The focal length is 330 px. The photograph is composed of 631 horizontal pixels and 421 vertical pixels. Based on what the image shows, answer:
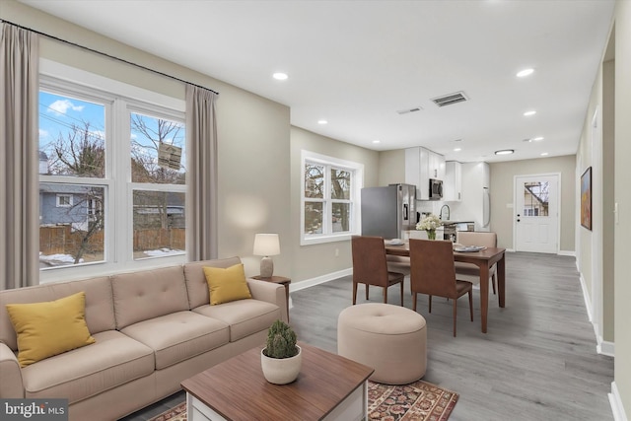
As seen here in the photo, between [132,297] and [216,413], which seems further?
[132,297]

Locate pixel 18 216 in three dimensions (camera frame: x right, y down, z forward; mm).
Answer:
(-1946, 39, 2137)

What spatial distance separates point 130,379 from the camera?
1.93 m

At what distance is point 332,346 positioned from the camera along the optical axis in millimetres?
2980

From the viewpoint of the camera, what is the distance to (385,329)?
233 centimetres

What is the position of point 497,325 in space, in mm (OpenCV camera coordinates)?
(1942, 1231, 3484)

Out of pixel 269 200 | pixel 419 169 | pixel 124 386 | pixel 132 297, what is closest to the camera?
pixel 124 386

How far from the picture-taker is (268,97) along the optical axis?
3.95m

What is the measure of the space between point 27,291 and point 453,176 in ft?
28.4

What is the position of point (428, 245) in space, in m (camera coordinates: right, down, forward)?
(1.18, 0.36, 3.42)

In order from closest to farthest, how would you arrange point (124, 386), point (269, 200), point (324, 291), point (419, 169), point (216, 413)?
point (216, 413)
point (124, 386)
point (269, 200)
point (324, 291)
point (419, 169)

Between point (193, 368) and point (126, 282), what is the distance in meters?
0.85

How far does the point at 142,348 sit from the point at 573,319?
4323 millimetres

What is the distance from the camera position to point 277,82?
351cm

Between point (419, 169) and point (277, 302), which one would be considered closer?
point (277, 302)

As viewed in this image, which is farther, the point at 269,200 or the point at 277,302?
the point at 269,200

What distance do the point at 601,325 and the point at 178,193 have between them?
407 centimetres

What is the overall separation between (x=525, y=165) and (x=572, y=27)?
7.57 meters

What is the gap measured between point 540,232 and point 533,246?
1.44ft

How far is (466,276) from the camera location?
3.78m

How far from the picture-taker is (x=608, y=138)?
2730mm

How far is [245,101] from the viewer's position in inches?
148

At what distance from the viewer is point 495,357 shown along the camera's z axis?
9.07 ft
